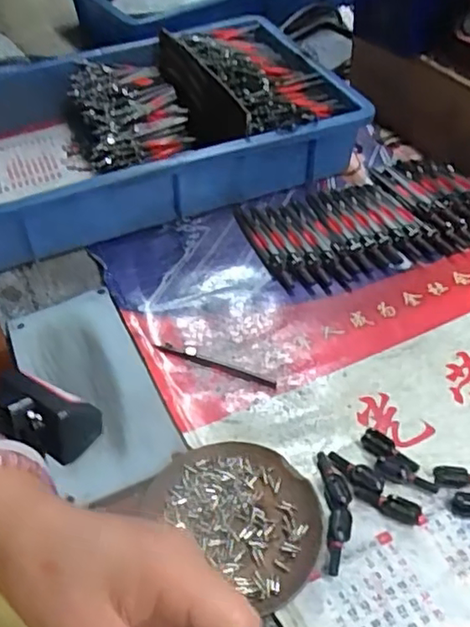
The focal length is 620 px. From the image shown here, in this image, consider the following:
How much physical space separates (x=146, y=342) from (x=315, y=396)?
149mm

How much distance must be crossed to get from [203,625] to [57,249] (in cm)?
44.0

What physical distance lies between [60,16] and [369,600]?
1.063 metres

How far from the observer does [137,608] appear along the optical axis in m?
0.248

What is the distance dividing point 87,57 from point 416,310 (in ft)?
1.686

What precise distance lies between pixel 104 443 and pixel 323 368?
0.594 feet

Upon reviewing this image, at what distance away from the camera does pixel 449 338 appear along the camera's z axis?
52.3 cm

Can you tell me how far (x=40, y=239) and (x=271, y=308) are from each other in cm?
22.6

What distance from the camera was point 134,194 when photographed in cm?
60.3

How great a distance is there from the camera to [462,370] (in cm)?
50.0

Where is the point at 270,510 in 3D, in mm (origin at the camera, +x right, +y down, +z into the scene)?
(23, 130, 413)

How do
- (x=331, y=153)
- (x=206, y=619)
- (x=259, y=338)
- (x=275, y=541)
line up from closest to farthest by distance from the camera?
(x=206, y=619)
(x=275, y=541)
(x=259, y=338)
(x=331, y=153)

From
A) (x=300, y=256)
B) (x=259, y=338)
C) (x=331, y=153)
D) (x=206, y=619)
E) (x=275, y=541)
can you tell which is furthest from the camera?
(x=331, y=153)

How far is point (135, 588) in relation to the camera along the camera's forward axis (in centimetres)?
24.6

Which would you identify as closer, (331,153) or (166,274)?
(166,274)

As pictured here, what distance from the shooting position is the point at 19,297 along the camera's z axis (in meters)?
0.579

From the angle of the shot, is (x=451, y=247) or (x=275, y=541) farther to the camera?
(x=451, y=247)

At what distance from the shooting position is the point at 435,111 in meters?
0.668

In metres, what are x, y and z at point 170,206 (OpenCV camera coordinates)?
(-0.065, -0.107, 0.624)

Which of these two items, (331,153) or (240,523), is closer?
(240,523)

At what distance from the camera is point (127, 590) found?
0.808 feet

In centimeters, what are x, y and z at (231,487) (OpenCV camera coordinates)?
(-0.2, 11.8, 42.4)

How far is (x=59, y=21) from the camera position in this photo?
107.8cm
